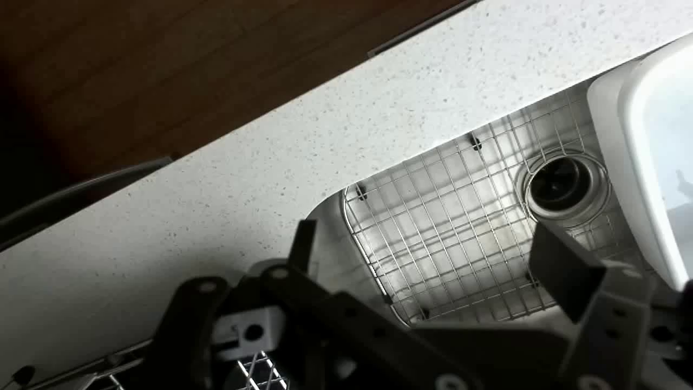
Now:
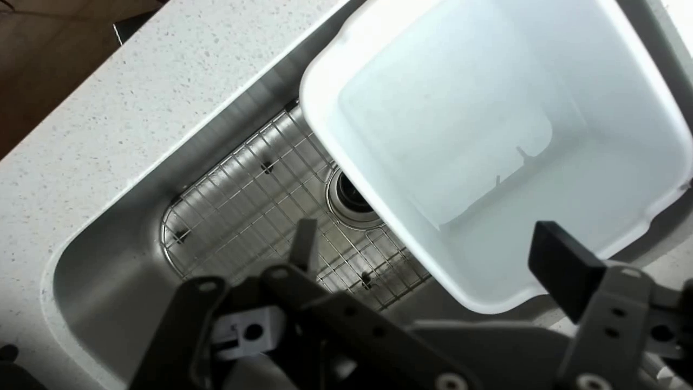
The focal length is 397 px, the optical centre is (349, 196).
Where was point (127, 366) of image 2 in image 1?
hidden
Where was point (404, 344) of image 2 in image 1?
on the gripper
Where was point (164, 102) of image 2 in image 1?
[512, 68]
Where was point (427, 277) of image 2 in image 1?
hidden
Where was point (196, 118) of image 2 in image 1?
[538, 93]
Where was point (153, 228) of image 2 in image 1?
hidden
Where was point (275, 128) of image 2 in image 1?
hidden
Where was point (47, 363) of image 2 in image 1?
hidden
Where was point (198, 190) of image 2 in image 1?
hidden
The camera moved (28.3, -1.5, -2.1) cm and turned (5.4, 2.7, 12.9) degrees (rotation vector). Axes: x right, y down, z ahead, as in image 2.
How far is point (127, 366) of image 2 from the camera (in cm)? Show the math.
Match in image 1: hidden, so can't triangulate
Estimated depth ≈ 50.8 cm
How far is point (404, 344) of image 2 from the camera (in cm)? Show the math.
Match in image 1: it moves with the camera, so can't triangulate
Estimated depth ≈ 8.1 cm
